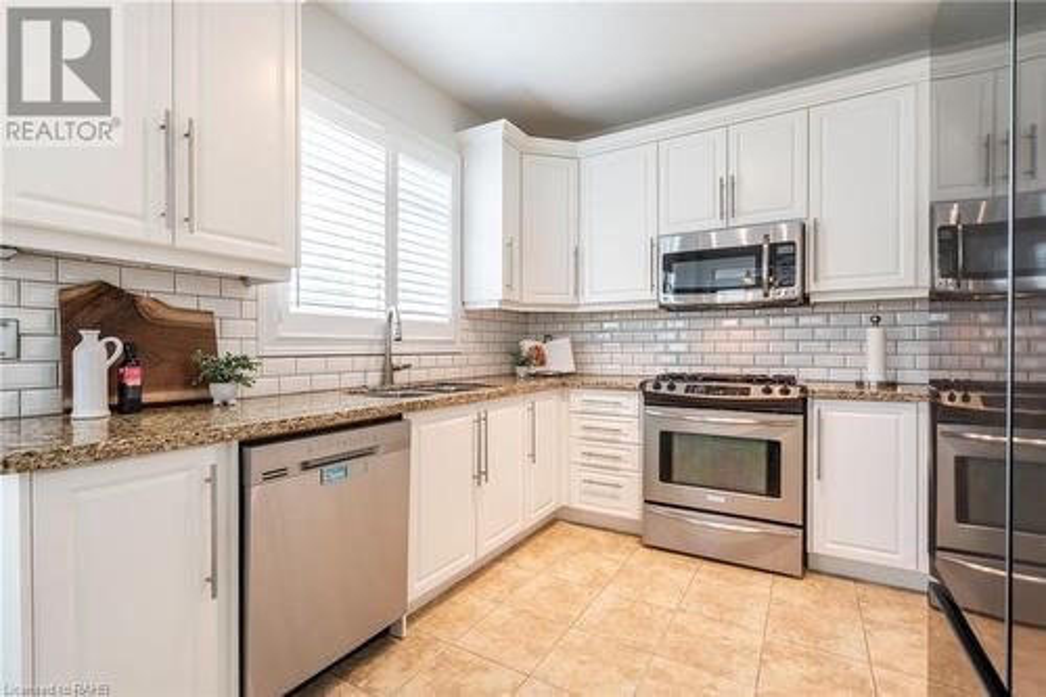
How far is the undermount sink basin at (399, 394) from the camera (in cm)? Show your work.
Edges: (364, 393), (434, 393)
Actual size ~ 34.1 cm
Size in the image = 434 - 364 = 70 px
Focal length ~ 510 px
Distance = focal length * actual size / size in the image = 510 * 34.1 / 70 = 248.4 cm
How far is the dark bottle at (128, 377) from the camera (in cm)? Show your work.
Edges: (130, 341), (130, 413)
Actual size ~ 23.1 cm
Size in the image = 413 - 341 = 72 px
Distance = focal length * actual size / size in the image = 510 * 23.1 / 72 = 163.6 cm
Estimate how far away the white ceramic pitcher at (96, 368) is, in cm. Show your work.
Edges: (99, 330), (81, 419)
Actual size ~ 26.1 cm
Size in the image = sqrt((99 - 81)**2 + (419 - 330)**2) = 91 px
Distance = focal length * actual size / size in the image = 510 * 26.1 / 91 = 146.3 cm
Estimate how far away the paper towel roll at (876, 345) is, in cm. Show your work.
Edges: (874, 314), (876, 385)
Actual size ~ 38.3 cm
Size in the image = sqrt((876 - 874)**2 + (385 - 314)**2) = 71 px
Distance = focal length * actual size / size in the image = 510 * 38.3 / 71 = 275.1 cm
